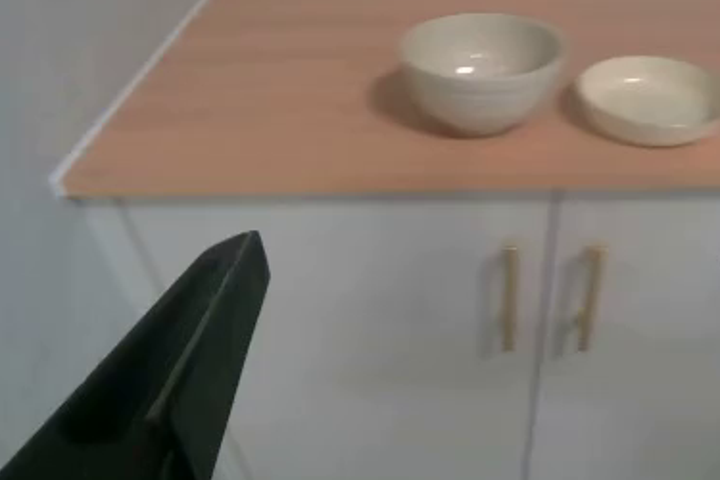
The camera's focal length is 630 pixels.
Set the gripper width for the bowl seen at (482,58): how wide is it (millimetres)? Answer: My estimate is 119mm.
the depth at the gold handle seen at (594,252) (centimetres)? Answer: 55.8cm, roughly.
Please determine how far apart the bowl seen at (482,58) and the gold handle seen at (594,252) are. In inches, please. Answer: Roughly 8.1in.
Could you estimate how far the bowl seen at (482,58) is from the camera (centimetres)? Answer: The depth is 57.3cm.
